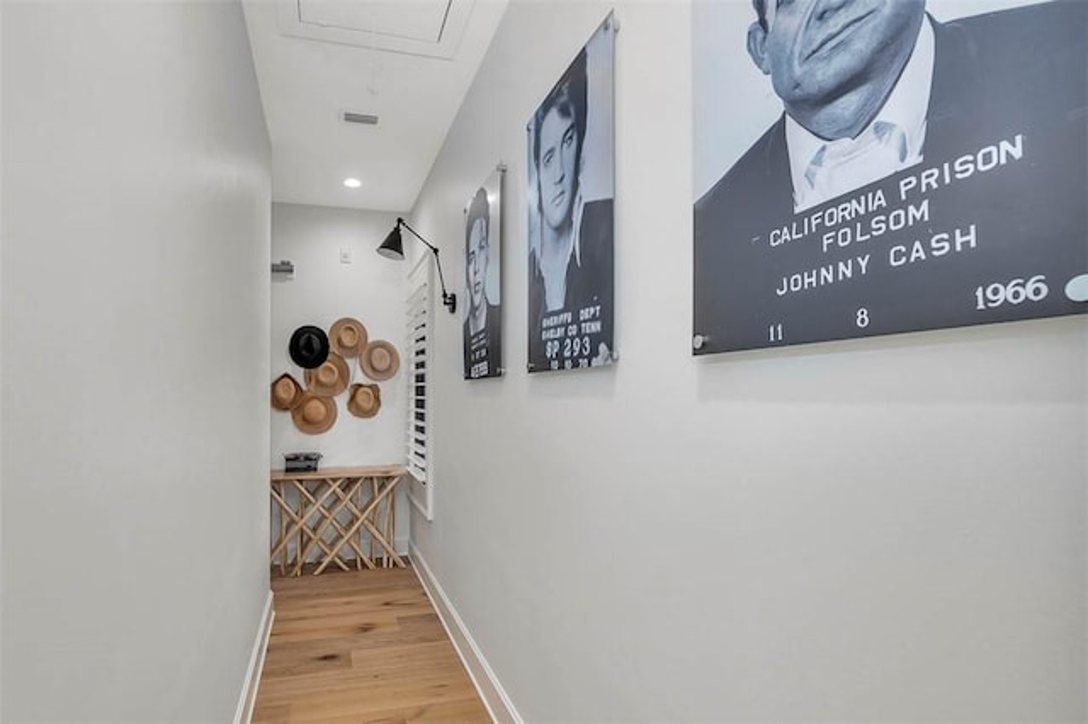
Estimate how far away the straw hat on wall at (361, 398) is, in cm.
480.5
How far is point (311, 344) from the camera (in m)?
4.680
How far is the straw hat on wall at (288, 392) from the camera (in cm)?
462.5
